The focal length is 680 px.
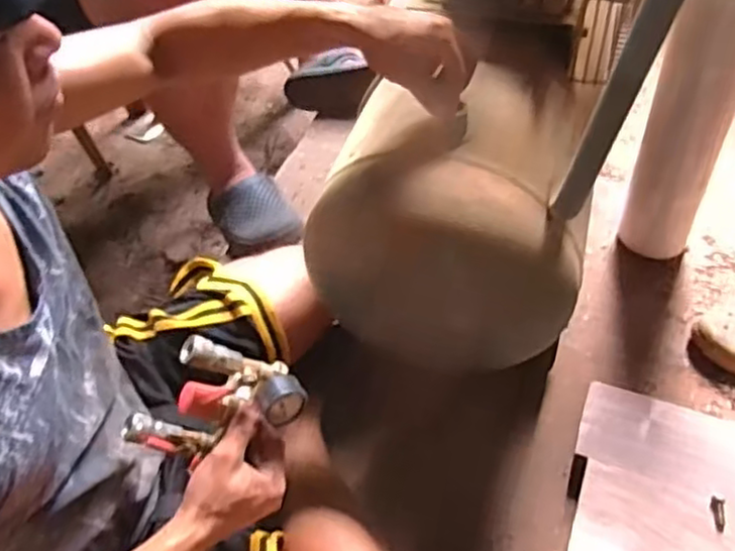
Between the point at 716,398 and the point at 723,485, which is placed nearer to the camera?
the point at 723,485

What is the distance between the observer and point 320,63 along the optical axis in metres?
1.441

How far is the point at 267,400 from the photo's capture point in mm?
654

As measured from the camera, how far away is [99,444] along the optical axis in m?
0.682

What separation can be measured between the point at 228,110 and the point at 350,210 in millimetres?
528

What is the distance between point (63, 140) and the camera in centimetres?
171.5

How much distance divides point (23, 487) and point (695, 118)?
2.918 ft

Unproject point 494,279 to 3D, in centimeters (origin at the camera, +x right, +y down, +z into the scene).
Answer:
(12.8, 0.1, 68.7)

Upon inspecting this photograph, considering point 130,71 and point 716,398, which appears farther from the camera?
point 716,398

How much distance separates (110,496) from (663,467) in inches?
24.95

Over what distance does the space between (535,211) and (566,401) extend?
1.357 ft

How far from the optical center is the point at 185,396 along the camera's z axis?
67.4 centimetres

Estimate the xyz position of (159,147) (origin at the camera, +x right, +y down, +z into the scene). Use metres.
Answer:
(-0.535, -0.335, 1.730)

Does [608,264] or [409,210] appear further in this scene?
[608,264]

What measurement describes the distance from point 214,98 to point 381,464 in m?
0.629

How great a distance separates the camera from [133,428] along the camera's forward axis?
667mm

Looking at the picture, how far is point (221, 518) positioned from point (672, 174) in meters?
0.761

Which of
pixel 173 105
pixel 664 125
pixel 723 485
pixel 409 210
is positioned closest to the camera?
pixel 409 210

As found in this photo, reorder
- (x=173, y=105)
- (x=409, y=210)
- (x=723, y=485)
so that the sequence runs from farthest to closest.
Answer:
(x=173, y=105), (x=723, y=485), (x=409, y=210)

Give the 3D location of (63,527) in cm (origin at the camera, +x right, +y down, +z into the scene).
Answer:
(-27.2, 22.1, 64.7)

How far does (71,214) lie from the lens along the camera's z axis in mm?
1683

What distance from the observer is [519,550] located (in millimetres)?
872

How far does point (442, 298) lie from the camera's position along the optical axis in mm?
711
